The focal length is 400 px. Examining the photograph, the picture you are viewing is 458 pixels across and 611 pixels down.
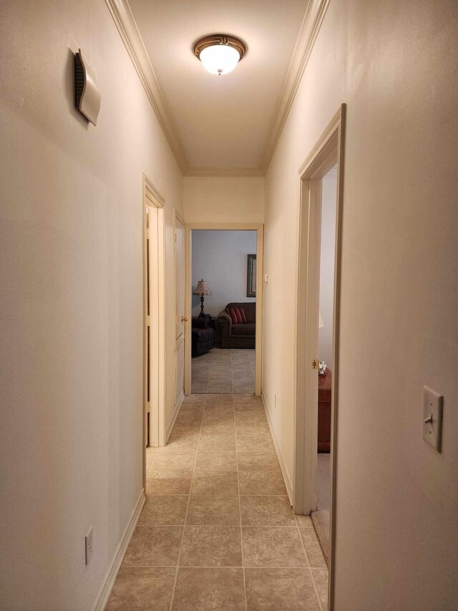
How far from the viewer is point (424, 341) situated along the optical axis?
852 millimetres

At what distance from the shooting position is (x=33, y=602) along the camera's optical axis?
1.10 metres

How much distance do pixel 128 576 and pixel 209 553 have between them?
42 centimetres

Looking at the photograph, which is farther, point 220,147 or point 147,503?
point 220,147

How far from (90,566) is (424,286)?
162 cm

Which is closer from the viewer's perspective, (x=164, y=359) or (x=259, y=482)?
(x=259, y=482)

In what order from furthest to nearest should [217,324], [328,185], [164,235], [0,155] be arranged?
[217,324] → [328,185] → [164,235] → [0,155]

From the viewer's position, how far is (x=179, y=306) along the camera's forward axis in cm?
439

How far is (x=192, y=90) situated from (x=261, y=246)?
90.0 inches

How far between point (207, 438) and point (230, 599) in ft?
6.00

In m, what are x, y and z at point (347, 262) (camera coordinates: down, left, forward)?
(-0.15, -0.42, 1.40)

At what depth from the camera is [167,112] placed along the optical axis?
304 cm

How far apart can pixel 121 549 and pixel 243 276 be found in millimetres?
7227

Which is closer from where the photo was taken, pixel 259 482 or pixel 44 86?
pixel 44 86

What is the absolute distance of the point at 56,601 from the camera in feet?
4.12

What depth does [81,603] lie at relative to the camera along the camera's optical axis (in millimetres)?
1483

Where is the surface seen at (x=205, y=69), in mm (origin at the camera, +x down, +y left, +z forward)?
(-1421, 140, 2410)

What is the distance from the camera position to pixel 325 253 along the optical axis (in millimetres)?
4223

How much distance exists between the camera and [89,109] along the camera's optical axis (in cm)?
147

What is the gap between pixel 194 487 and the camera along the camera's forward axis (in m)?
2.78

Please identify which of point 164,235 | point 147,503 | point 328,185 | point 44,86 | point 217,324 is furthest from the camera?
point 217,324

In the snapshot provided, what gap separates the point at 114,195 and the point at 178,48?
994 millimetres

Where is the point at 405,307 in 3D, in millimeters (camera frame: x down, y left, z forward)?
(5, -415, 939)
